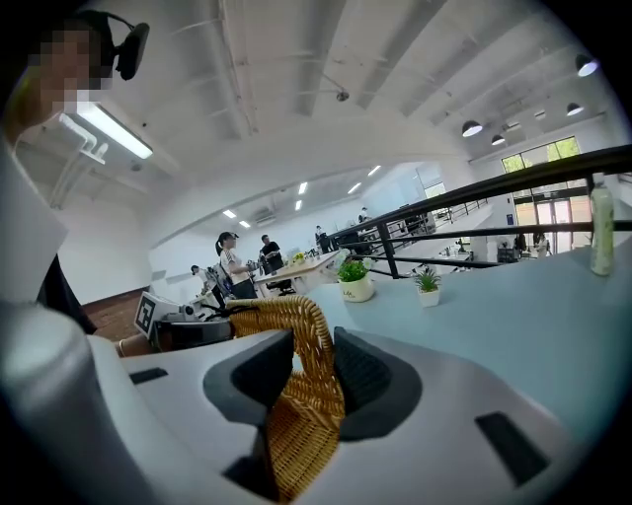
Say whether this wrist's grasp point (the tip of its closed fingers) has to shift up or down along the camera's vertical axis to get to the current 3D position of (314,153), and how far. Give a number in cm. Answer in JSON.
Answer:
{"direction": "up", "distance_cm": 200.3}

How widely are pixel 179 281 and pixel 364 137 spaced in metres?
5.397

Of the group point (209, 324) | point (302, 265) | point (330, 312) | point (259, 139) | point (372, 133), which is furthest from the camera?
point (372, 133)

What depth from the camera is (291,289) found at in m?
3.668

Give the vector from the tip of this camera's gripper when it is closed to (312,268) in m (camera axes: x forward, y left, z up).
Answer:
(1.548, 0.024, -0.100)

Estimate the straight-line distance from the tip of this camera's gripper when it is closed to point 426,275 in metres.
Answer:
0.358

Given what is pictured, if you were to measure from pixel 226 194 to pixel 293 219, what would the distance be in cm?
292.3

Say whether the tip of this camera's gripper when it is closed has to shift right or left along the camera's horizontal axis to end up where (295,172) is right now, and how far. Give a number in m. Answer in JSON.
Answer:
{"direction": "left", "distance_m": 0.347}

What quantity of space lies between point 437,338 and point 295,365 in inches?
12.22

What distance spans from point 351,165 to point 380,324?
3141 millimetres

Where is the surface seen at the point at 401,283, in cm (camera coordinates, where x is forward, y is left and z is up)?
(48.7, -30.8, -10.2)

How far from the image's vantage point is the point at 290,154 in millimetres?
2441

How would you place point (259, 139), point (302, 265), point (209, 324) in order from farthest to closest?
point (259, 139) → point (302, 265) → point (209, 324)

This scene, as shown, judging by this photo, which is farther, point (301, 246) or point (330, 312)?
point (301, 246)

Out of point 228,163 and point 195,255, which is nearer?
point 228,163

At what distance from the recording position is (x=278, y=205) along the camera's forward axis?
4892 mm

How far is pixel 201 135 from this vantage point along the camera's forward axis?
173.7 centimetres

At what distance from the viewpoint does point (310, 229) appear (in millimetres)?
5211

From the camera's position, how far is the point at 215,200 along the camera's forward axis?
223.5cm

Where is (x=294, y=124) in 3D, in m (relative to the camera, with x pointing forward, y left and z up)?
(2.410, 0.411, 2.614)

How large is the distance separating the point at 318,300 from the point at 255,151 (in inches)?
114.20

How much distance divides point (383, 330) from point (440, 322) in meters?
0.131

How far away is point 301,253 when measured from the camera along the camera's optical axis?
7.682 feet

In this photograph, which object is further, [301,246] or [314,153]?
[301,246]

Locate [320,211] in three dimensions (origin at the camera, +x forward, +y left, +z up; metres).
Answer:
(5.176, -0.181, 1.552)

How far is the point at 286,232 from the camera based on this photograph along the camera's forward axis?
5.101 meters

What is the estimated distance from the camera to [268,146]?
2344mm
